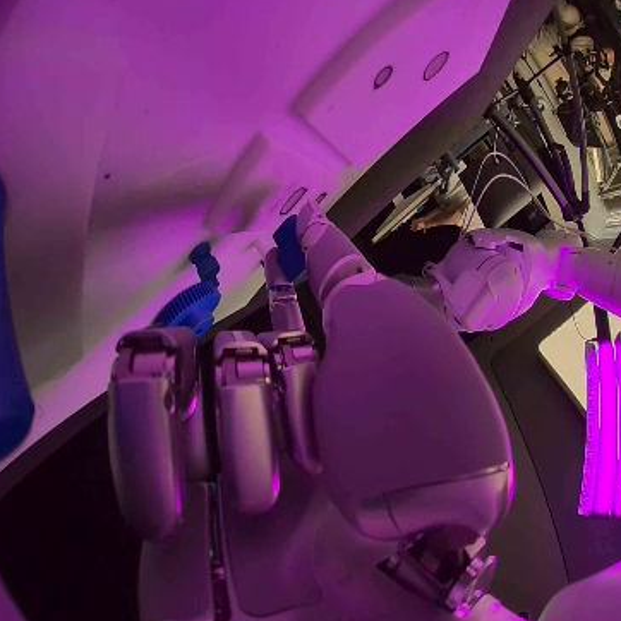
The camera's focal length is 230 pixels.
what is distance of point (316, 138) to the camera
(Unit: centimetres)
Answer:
Depth: 11.7 cm.
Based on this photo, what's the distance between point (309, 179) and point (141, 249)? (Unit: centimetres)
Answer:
Close to 10.3 cm.
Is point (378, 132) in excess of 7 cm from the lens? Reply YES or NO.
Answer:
YES
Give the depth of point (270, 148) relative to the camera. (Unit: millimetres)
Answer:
Around 91 mm.
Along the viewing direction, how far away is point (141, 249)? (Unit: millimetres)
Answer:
The camera is 90 mm from point (141, 249).
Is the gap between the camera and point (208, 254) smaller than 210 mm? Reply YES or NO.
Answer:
YES
